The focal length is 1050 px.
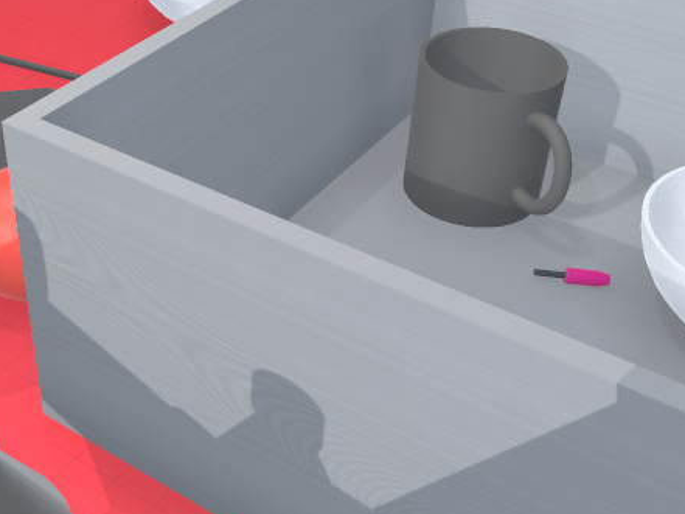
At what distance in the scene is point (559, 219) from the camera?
2.228 ft

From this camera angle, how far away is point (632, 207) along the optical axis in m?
0.696

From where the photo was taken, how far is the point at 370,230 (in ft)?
2.151

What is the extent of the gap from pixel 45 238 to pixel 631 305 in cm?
34.1

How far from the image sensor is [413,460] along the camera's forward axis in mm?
386

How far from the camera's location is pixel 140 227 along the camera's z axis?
40.1cm

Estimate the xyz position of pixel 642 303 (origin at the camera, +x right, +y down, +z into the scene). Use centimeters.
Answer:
(16.8, 2.6, 61.9)

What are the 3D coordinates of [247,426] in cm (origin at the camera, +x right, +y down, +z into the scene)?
(-3.9, 6.9, 42.9)

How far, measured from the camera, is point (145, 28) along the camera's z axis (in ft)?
2.838

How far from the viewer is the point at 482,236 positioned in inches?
25.93

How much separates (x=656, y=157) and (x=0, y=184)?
0.421 metres

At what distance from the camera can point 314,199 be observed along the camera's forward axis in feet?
2.225
